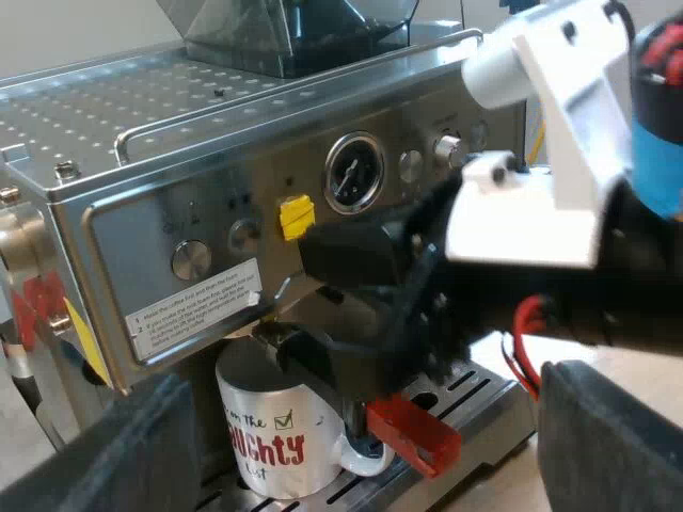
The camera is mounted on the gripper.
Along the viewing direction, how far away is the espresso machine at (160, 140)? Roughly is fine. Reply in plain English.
Relative to the camera, the espresso machine at (160, 140) sits at a depth of 29 cm.
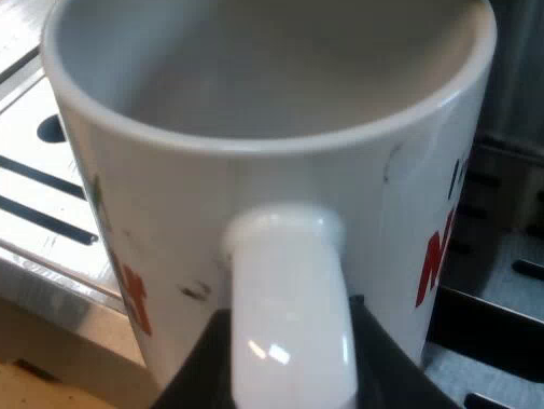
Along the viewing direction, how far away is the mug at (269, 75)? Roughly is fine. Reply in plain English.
Relative to the camera, the mug at (269, 75) sits at a depth of 17 cm.
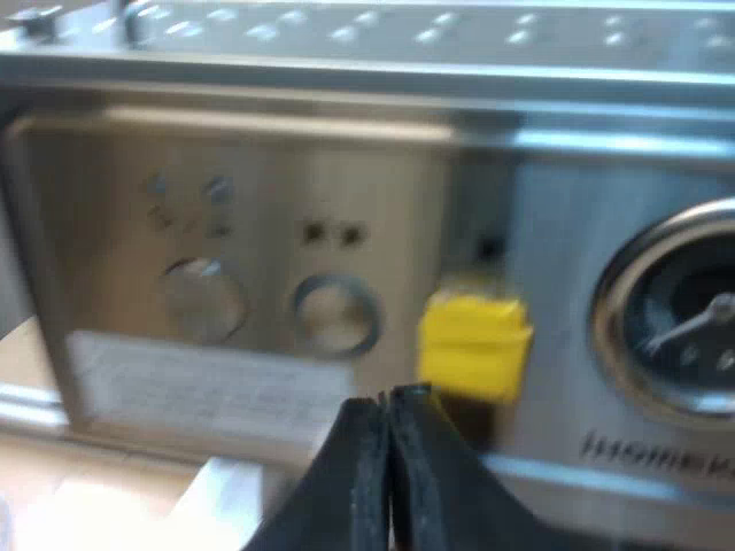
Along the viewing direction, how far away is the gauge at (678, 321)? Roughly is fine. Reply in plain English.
Relative to the camera, the gauge at (678, 321) sits at a depth of 13 cm.
